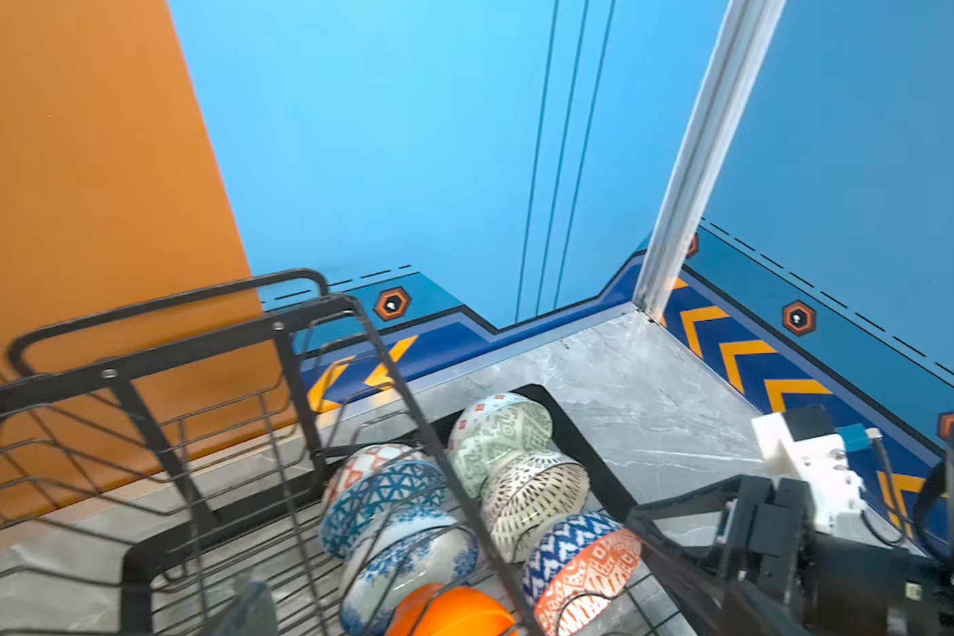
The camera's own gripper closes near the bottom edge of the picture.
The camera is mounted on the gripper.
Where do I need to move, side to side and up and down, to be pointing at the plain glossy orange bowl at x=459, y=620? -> 2.5 centimetres to the left, 20.4 centimetres down.
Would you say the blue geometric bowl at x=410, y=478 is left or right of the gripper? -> Left.
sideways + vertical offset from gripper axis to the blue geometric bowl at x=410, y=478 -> 7.2 centimetres to the left, 17.7 centimetres down.
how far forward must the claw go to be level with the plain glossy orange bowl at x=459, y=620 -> ~13.8 centimetres.
